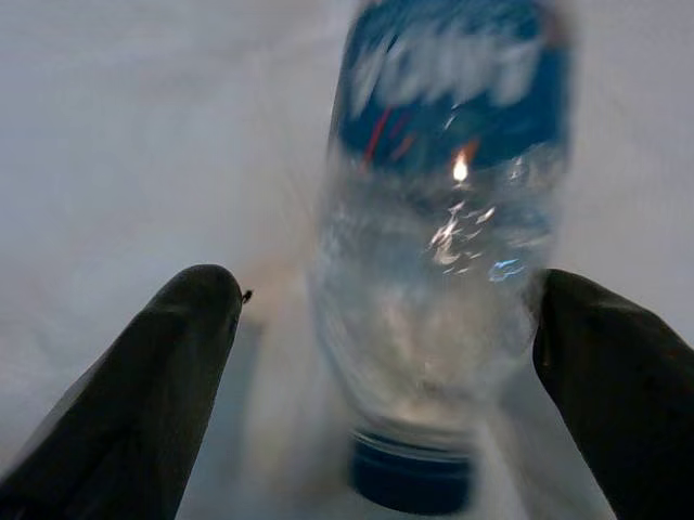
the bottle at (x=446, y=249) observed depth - 8.8 cm
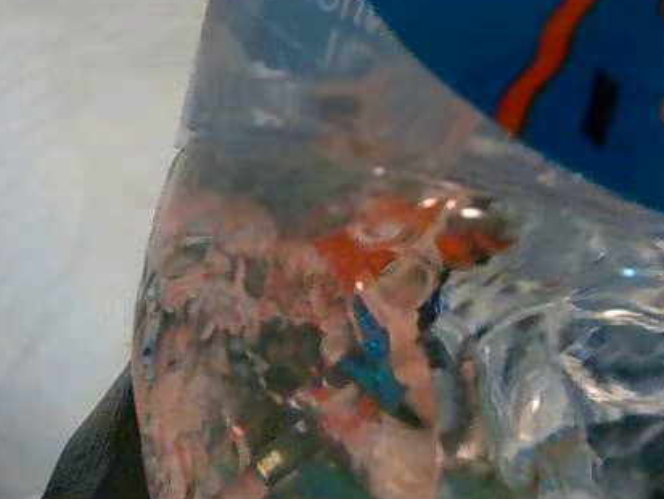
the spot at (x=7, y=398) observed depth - 26.9 cm
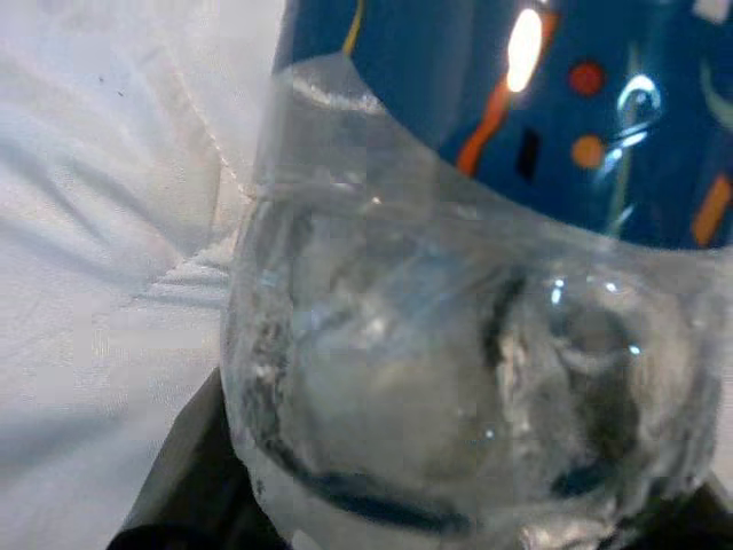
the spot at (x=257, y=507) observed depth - 7.3 cm
